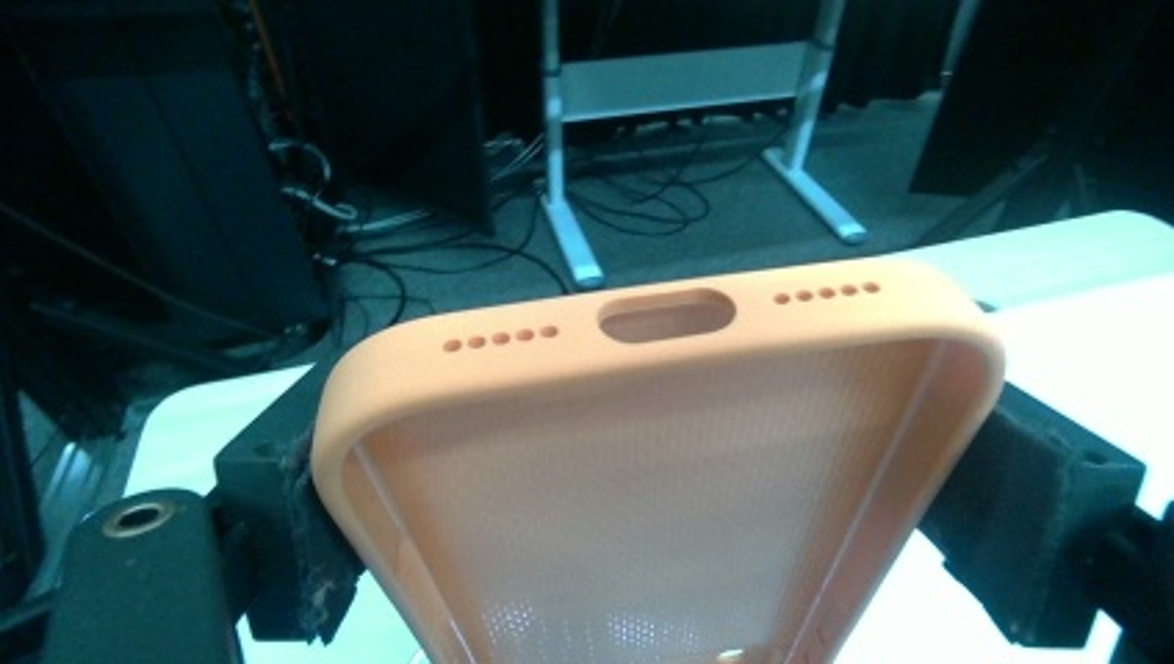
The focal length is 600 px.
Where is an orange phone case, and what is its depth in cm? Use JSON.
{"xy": [665, 457], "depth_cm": 7.7}
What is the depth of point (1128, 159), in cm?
128.1
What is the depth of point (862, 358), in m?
0.069
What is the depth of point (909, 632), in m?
0.256
